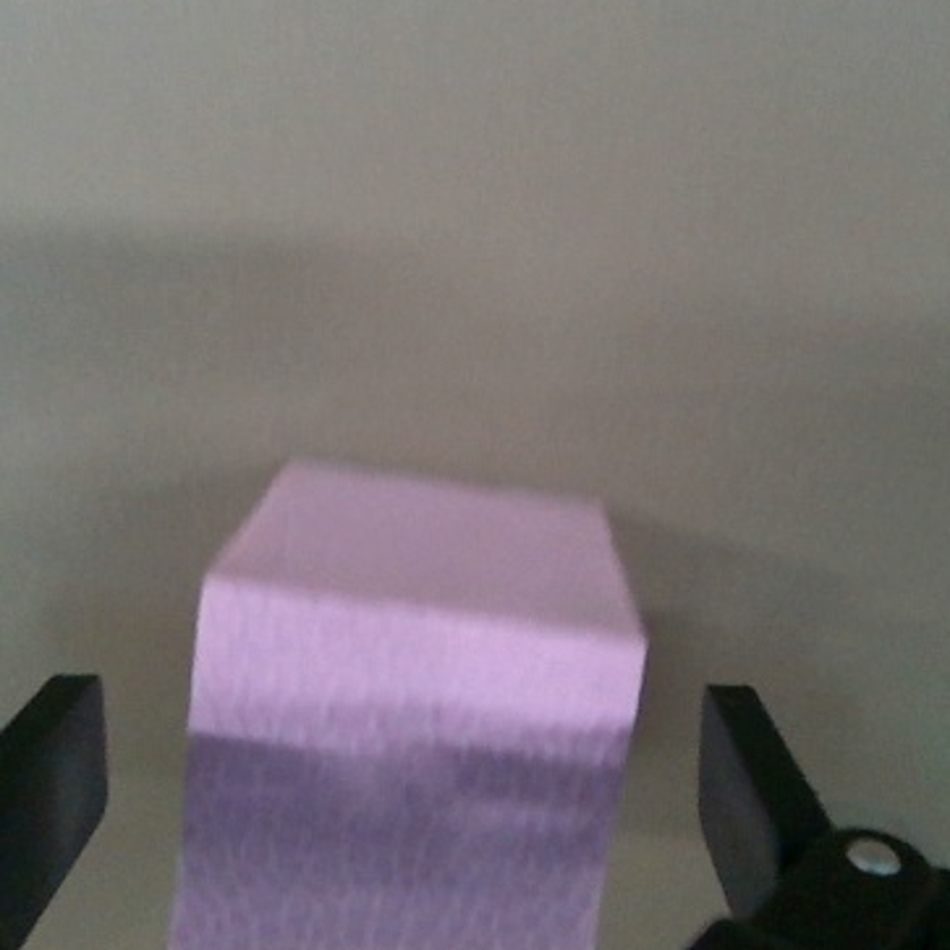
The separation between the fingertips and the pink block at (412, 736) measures 1.5 inches.
